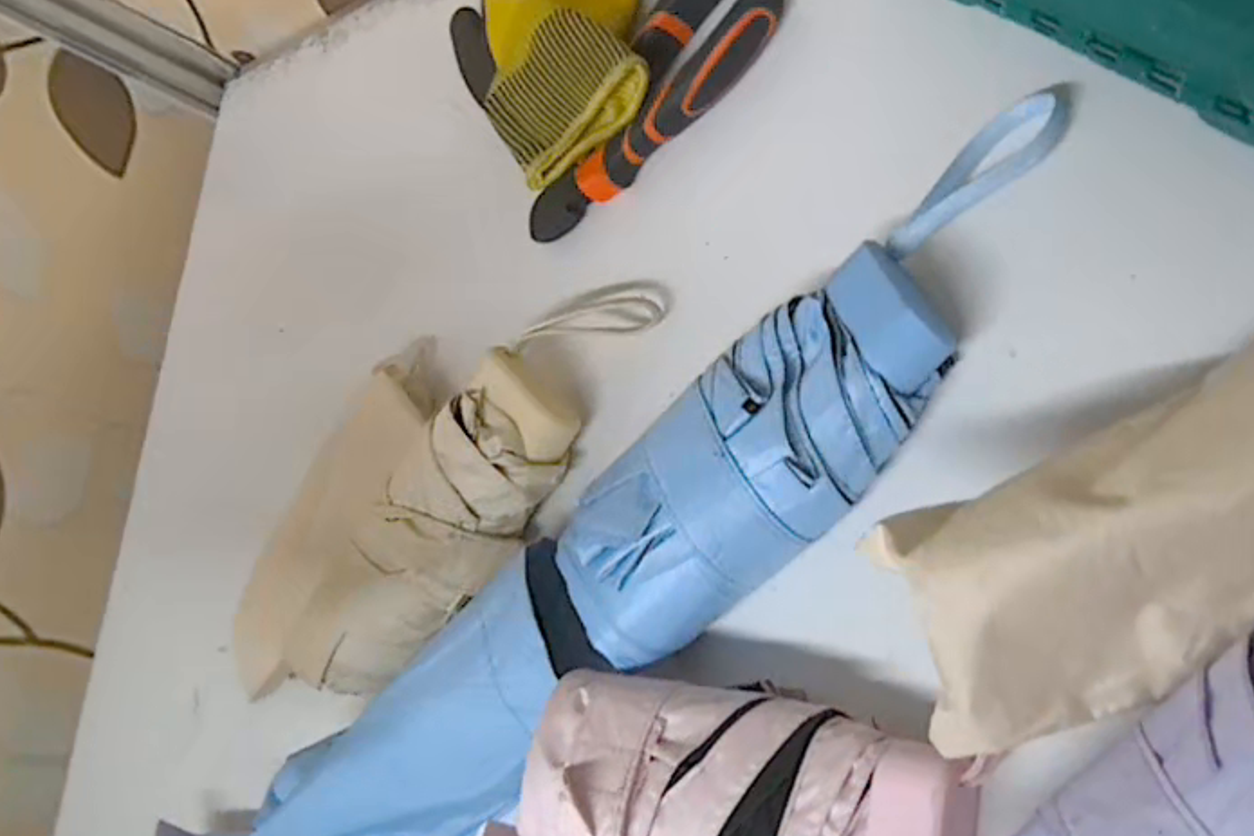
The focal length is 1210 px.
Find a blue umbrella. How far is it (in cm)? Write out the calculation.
Position in the image: (785, 430)
Opposite edges: (632, 448), (761, 584)
Size in the image = √((761 − 632)² + (584 − 448)²) = 187 px
Actual size ≈ 6.5 cm
Distance = focal length × actual size ÷ size in the image = 1210 × 6.5 ÷ 187 = 42.1 cm
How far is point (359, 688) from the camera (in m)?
0.531
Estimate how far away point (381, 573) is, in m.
0.526
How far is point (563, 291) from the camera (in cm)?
56.1
